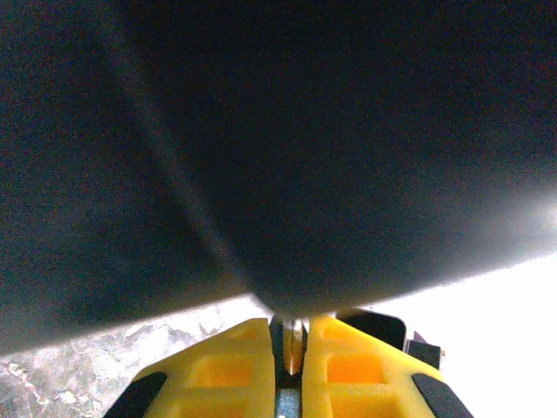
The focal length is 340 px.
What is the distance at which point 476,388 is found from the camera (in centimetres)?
60.5

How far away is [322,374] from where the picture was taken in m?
0.07

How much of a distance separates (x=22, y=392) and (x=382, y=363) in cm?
11.5

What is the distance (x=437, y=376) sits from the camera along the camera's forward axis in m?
0.06

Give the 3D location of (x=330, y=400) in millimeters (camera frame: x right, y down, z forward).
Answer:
(9, 32, 57)

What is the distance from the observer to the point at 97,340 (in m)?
0.14

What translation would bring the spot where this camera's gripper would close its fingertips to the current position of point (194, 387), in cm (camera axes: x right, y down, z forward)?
(-1.6, -0.4, -3.4)

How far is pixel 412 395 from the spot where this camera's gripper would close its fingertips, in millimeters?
43

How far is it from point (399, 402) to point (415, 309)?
2.065 feet

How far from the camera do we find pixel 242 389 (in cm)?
5.8

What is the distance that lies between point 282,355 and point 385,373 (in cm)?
2.1

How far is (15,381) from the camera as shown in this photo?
10.7cm

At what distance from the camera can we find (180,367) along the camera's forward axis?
65mm

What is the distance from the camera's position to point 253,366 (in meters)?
0.07

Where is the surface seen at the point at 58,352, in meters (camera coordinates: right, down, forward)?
(-0.080, 0.052, 0.123)

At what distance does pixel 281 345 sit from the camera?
0.07 metres

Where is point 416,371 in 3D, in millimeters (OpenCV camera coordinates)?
(26, 30, 63)

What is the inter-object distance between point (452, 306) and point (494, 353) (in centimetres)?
11.1
